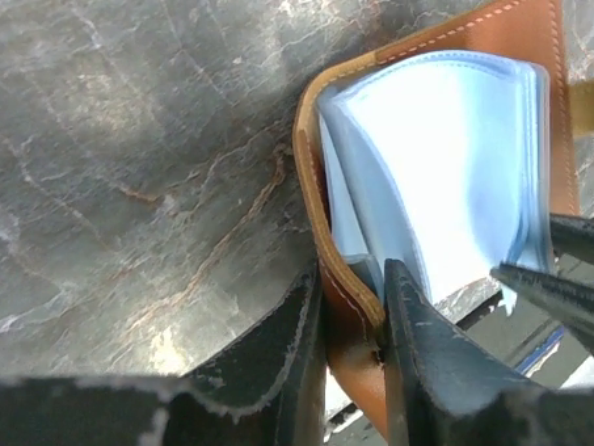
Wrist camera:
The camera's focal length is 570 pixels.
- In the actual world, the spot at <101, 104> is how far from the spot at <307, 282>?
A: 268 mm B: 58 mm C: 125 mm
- B: 58 mm
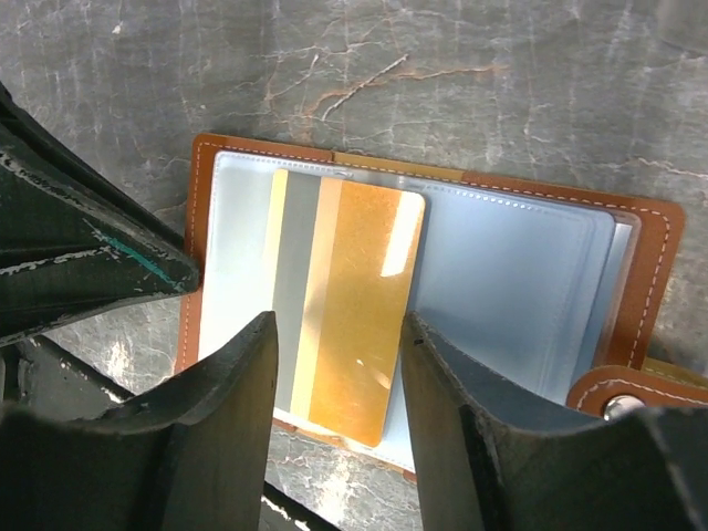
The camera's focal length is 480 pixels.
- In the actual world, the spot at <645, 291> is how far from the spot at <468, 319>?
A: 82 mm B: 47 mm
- B: 47 mm
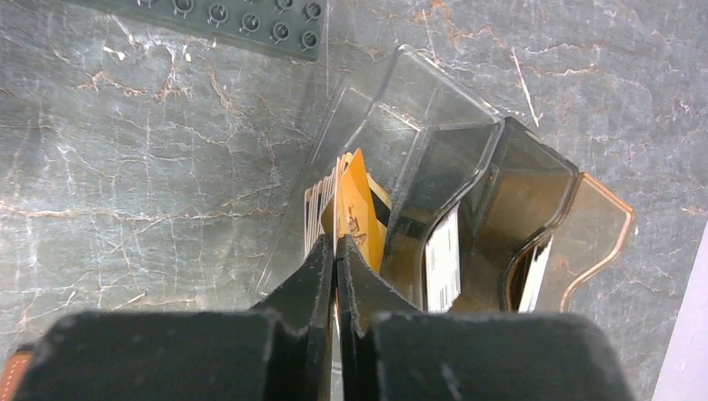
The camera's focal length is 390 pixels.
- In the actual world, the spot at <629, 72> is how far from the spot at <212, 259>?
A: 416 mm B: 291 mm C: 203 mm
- A: 416 mm
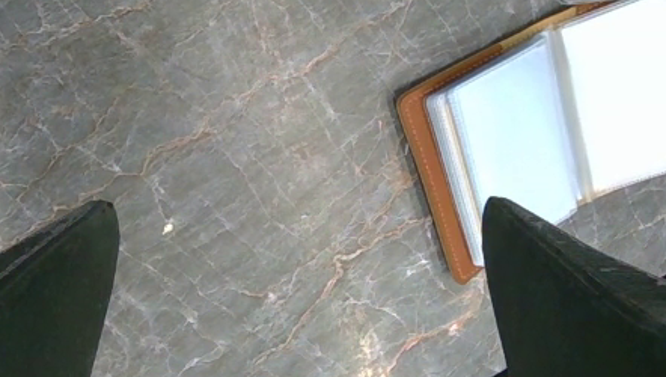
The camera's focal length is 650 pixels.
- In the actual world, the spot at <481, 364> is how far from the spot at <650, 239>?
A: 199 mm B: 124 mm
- B: 124 mm
